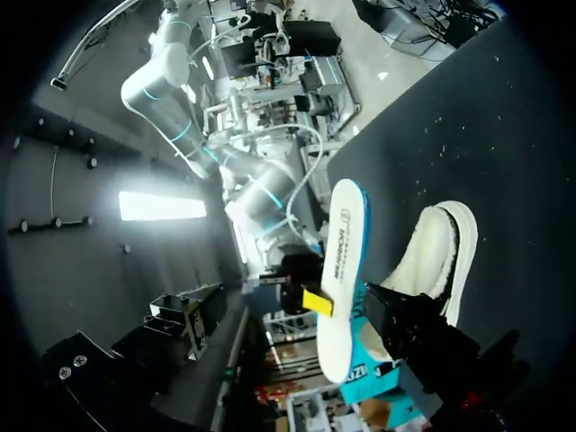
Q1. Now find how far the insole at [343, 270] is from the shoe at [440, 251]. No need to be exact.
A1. 15 centimeters

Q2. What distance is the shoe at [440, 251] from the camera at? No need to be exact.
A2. 20 centimeters

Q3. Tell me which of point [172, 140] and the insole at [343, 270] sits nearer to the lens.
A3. the insole at [343, 270]

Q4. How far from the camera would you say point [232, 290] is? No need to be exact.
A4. 529 centimeters

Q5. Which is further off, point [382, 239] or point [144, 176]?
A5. point [144, 176]

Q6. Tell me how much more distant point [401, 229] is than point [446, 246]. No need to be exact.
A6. 12 centimeters

